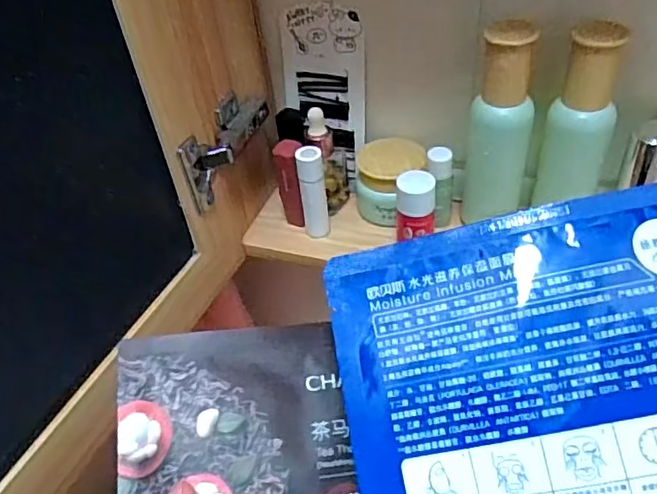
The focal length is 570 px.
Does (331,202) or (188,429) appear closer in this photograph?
(188,429)

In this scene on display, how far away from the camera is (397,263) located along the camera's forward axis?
9.12 inches

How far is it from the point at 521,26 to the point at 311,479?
12.51 inches

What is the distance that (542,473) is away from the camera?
0.647 feet

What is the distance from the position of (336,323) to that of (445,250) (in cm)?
5.2

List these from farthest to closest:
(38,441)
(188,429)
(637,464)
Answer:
(38,441) → (188,429) → (637,464)

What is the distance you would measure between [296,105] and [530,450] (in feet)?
1.282

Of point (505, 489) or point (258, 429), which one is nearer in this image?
point (505, 489)

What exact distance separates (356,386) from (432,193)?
24.4 cm

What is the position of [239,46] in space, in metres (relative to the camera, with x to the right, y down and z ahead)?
(-0.072, -0.162, 0.464)

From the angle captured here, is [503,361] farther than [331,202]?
No

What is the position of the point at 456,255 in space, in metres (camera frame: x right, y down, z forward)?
(0.050, 0.003, 0.226)

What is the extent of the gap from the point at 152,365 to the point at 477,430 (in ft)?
0.466

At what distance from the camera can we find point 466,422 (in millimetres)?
205

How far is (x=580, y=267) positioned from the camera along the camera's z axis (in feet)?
0.693

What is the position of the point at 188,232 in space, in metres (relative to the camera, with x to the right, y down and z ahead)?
(-0.108, -0.011, 0.444)

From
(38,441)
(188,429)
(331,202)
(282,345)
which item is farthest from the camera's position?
(331,202)

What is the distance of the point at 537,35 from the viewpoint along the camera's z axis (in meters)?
0.377

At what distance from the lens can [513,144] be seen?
1.418ft

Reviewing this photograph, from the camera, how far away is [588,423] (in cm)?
19.8

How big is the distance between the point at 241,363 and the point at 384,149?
11.29 inches

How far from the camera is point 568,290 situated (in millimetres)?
210

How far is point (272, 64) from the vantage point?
512 millimetres
